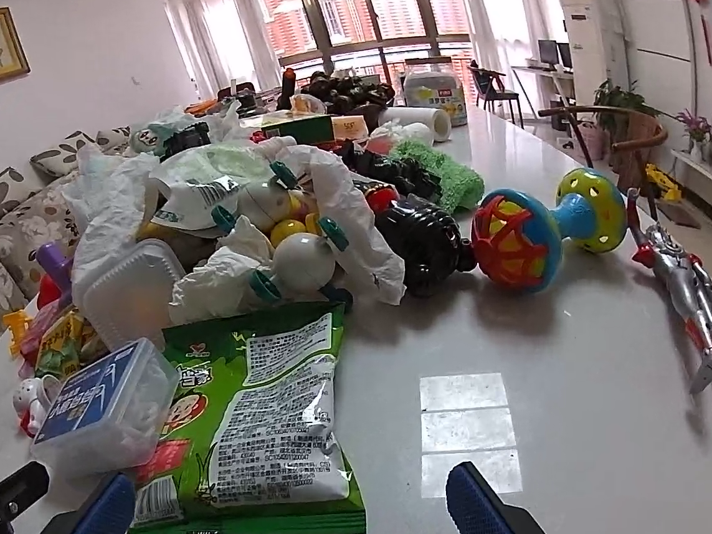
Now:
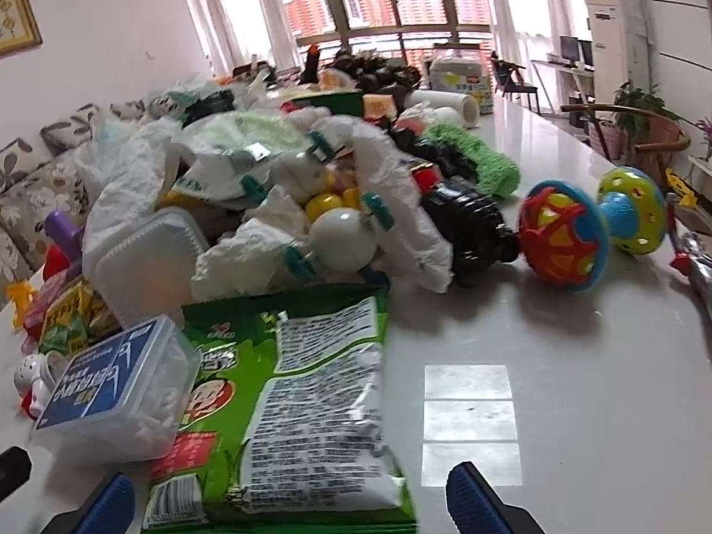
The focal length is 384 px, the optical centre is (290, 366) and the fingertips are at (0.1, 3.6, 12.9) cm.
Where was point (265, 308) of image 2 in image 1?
[236, 328]
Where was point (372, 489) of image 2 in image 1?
[322, 482]
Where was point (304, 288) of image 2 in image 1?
[272, 308]
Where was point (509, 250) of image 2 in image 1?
[466, 259]
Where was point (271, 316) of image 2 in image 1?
[241, 335]
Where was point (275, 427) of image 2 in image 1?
[239, 432]
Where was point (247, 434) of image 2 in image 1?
[215, 438]
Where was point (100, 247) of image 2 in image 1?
[87, 277]
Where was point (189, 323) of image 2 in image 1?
[169, 345]
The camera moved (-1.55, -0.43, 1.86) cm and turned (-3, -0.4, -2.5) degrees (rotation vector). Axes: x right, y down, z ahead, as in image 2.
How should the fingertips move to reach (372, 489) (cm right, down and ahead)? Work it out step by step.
Same point in image 1: (322, 482)
Lens distortion: small
With the camera's turn undone = (322, 482) rotated by (3, 0.4, 2.5) degrees = (320, 462)
Shift in x = 320 - 372 = -52 px
Pixels from centre = 320 - 290 = 30 px
Depth = (focal length * move right - pixels from centre * move ahead) / shift = (384 * (-1.55) - 30 * 1.86) / (-52) = (-595.2 - 55.8) / (-52) = -651 / (-52) = 12.5 cm
Right of the camera: about 2.8 cm
Down from the camera: about 4.2 cm
Offset = (right, down, depth) - fingertips = (2.8, 4.2, 12.5) - (0.1, 3.6, 12.9) = (2.7, 0.6, -0.4) cm
Would closing now pinch that exact spot? maybe
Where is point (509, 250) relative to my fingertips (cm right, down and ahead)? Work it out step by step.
Same point in image 1: (466, 259)
Lens distortion: too large to triangulate
Depth by eye: about 19.1 cm
Right of the camera: about 12.9 cm
Down from the camera: about -6.8 cm
Offset = (right, down, depth) - fingertips = (12.9, -6.8, 19.1) - (0.1, 3.6, 12.9) = (12.8, -10.4, 6.2) cm
Would closing now pinch that exact spot? no
